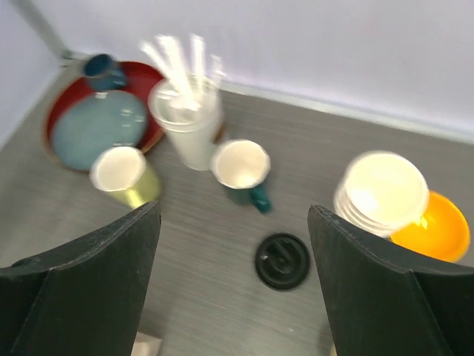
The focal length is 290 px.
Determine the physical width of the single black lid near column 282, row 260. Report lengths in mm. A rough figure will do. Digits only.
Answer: 84
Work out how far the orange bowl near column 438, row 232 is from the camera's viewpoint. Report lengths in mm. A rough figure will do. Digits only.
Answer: 441
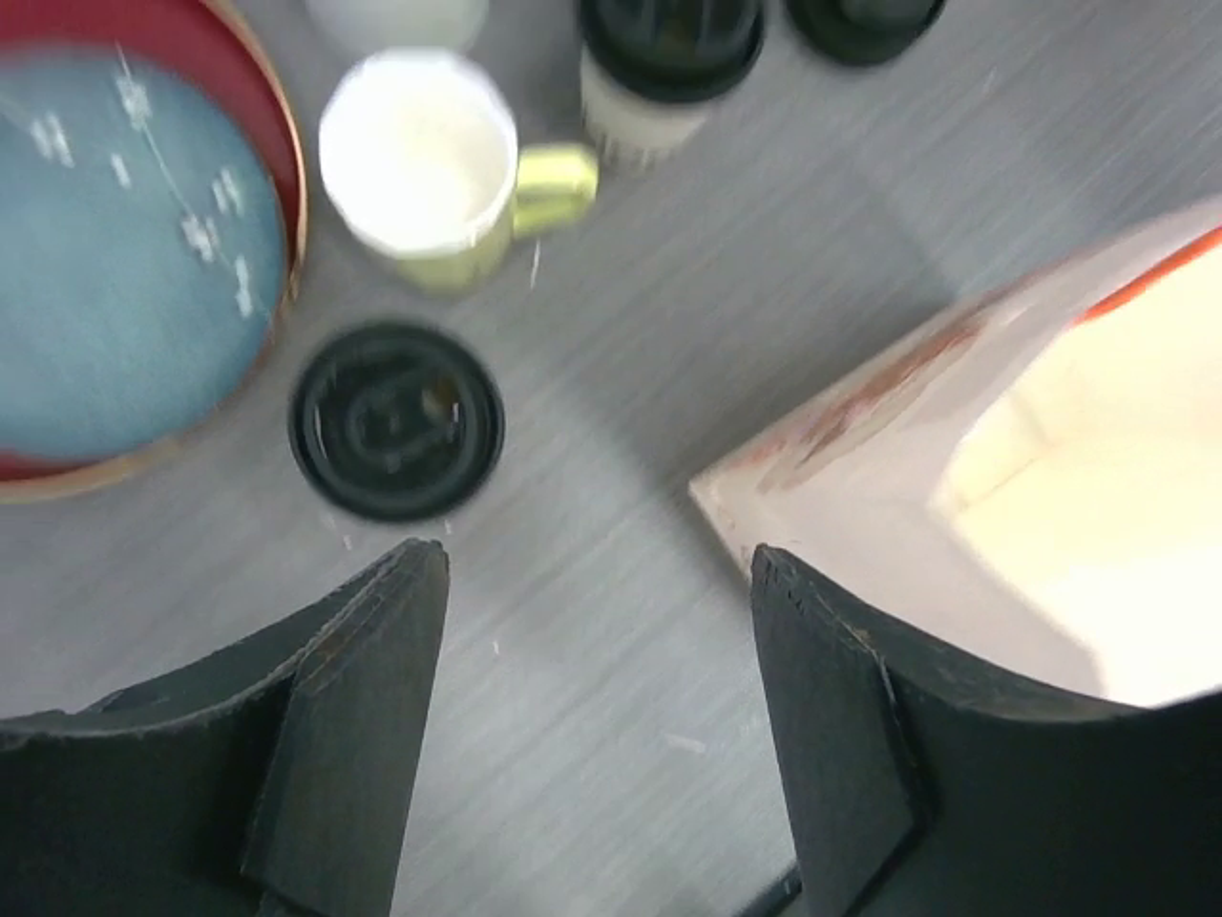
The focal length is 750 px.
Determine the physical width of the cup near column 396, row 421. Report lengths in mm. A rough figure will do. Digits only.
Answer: 84
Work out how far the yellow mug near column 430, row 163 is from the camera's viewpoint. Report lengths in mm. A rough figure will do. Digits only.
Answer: 339
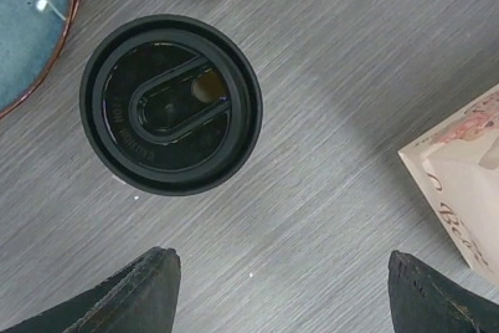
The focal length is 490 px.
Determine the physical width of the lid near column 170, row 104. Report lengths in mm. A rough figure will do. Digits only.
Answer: 87
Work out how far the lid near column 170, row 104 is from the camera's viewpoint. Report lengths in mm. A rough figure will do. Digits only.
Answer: 232
